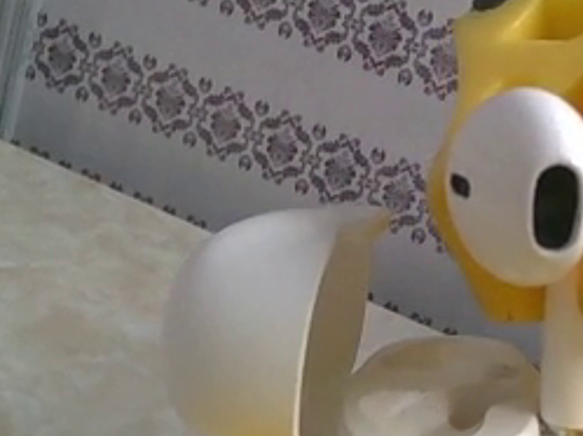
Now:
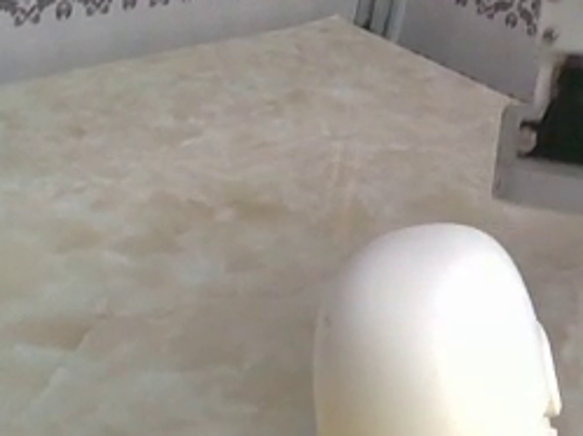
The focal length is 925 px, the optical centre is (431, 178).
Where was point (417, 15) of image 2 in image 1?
[34, 109]
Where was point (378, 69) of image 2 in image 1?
out of view
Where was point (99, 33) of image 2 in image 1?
out of view
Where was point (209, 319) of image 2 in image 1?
out of view
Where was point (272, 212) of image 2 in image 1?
out of view
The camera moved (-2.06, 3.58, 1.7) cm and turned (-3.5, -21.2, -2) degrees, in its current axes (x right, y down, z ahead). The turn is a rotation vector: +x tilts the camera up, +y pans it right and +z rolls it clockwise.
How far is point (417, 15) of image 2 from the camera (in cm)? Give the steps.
Same point in image 1: (34, 109)
Lens distortion: small
Without the rotation = (34, 109) rotated by (3.5, 21.2, 2) degrees = (400, 52)
Shift in y = 52 - 15 = 37 px
Pixels from centre = 52 - 178 = -126 px
Depth = (focal length * move down - pixels from centre * move ahead) / shift = (925 * 3.58 - (-126) * 1.7) / 37 = (3311.5 - (-214.2)) / 37 = 3525.7 / 37 = 95.3 cm
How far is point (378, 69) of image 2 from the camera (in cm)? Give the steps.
Same point in image 1: out of view, so can't triangulate
Depth by eye ≈ 83.2 cm
